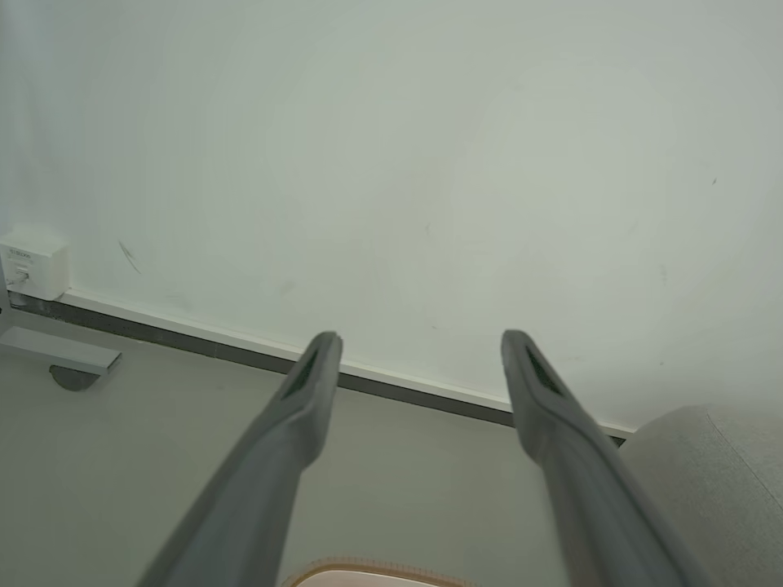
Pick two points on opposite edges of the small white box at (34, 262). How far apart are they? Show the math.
True size: about 11.7 cm
Edge pixels: (34, 226), (34, 297)
Apparent size = 297 - 226 = 71 px
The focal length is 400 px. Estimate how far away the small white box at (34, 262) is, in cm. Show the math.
Distance from the camera = focal length * true size / apparent size = 400 * 11.7 / 71 = 65.9 cm
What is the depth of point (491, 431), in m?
0.856
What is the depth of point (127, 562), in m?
0.460
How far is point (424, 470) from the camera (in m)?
0.718
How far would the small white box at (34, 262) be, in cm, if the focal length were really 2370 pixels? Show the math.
Distance from the camera = focal length * true size / apparent size = 2370 * 11.7 / 71 = 390.5 cm
